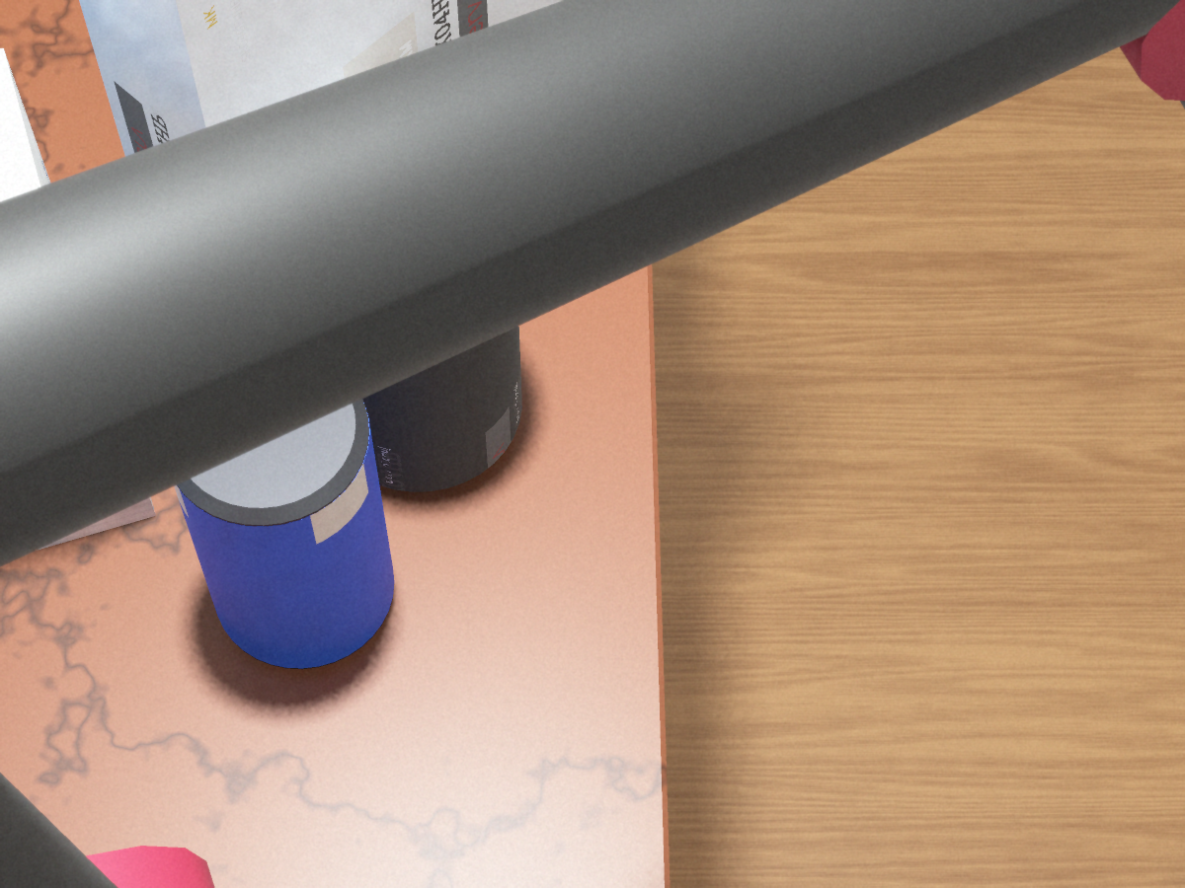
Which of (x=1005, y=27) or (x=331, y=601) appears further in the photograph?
(x=331, y=601)

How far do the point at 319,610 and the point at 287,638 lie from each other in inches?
0.91

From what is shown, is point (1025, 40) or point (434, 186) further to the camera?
point (1025, 40)

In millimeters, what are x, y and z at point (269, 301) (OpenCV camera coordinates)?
(-55, -24, 374)

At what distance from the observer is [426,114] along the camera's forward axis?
1.318 ft

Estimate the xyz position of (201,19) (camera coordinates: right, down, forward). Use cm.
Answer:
(-11.6, -12.6, 64.9)

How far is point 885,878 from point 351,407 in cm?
90.1

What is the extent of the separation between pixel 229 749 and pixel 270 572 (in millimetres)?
91

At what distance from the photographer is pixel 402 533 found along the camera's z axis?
81.8 centimetres

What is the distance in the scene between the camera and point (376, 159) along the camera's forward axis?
391mm

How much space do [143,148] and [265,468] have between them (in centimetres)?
13.0

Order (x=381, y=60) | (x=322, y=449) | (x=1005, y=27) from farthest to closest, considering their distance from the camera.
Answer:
(x=381, y=60) > (x=322, y=449) > (x=1005, y=27)

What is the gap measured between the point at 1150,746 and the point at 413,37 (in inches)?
38.97

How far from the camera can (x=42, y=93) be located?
918 millimetres

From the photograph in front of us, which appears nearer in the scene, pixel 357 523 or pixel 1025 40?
pixel 1025 40

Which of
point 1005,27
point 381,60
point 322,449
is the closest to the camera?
point 1005,27

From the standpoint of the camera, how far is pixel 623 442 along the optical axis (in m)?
0.84

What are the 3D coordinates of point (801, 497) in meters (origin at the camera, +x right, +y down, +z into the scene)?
(0.157, 0.041, 1.646)

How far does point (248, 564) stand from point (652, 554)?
0.17m

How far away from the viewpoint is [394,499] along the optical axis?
0.82m

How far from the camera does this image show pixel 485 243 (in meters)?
0.40

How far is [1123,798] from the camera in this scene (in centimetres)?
153.1

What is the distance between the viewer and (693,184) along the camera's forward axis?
436 millimetres
